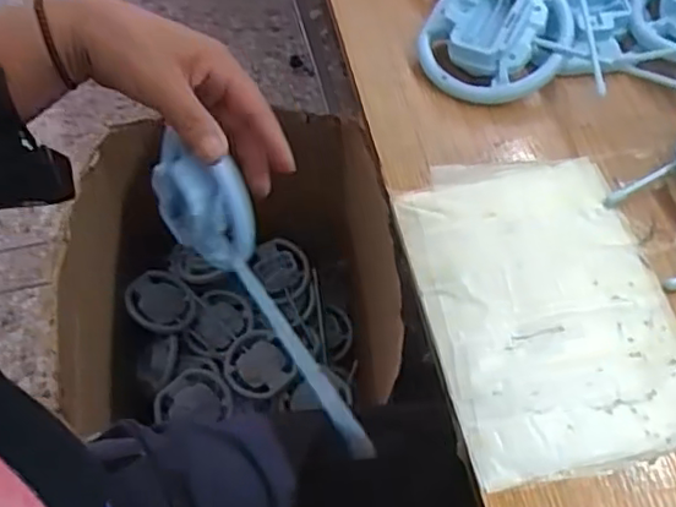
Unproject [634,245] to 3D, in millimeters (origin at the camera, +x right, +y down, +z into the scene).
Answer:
(179, -5, 439)

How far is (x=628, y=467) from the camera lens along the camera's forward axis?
360 mm

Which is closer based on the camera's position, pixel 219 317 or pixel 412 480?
pixel 412 480

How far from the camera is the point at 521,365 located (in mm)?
391

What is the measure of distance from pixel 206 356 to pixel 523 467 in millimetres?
833

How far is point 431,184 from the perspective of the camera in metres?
0.472

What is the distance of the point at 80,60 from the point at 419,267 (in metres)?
0.237

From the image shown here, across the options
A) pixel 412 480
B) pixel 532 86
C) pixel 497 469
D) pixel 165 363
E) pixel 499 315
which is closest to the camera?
pixel 497 469

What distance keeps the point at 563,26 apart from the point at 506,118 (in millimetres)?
81

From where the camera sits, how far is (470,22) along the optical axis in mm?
523

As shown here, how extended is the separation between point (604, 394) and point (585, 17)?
301 millimetres

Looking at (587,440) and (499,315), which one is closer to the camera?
(587,440)

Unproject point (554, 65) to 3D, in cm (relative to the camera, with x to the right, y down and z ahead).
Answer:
(15.1, -13.1, 50.7)

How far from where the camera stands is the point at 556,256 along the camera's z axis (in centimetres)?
43.4

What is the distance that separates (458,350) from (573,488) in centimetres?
9.0

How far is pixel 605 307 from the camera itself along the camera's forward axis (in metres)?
0.409

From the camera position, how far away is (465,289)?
1.379ft

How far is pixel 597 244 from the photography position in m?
0.440

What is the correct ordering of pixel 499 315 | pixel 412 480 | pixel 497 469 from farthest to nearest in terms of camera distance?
1. pixel 412 480
2. pixel 499 315
3. pixel 497 469

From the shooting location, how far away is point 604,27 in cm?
53.1

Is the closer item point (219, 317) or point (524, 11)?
point (524, 11)

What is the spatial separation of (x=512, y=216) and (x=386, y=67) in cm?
17.0

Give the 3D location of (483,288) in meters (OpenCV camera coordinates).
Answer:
(0.084, 0.020, 0.420)
